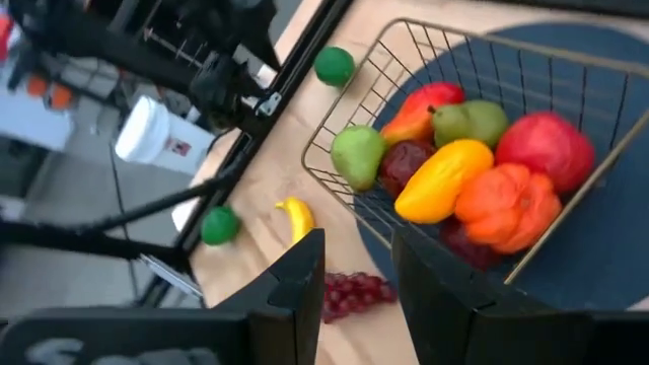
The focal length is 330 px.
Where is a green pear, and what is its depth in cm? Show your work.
Location: (359, 146)
Opposite edges: (346, 180), (367, 126)
Size in the image = sqrt((367 - 346)**2 + (180 - 126)**2) = 58 px
True size ~ 7.3 cm
Depth = focal length * true size / size in the image = 330 * 7.3 / 58 = 41.5 cm
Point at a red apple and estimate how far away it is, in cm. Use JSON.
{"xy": [542, 143], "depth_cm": 29.3}
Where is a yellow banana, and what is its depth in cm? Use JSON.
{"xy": [296, 208], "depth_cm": 54.8}
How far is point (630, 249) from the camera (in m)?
0.293
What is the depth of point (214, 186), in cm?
71.4
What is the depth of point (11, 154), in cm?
479.1
